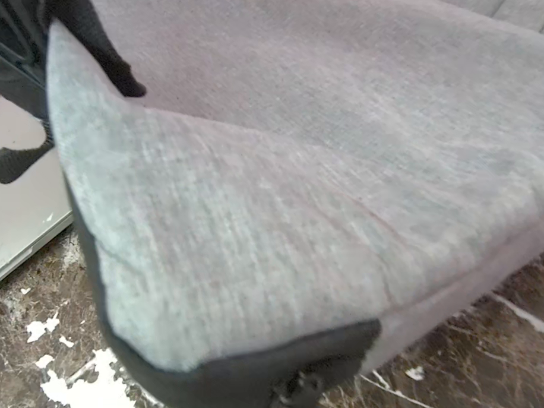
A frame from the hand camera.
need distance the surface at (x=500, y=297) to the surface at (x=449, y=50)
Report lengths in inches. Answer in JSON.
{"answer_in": 5.2}
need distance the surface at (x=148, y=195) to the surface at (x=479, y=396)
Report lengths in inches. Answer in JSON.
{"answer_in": 7.8}
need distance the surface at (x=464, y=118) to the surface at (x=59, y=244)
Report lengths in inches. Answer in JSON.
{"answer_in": 11.1}
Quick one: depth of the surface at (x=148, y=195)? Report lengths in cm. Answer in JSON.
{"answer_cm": 8.6}
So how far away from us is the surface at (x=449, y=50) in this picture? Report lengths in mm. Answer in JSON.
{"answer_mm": 226}
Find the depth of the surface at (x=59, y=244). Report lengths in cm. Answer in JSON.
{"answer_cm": 29.9}
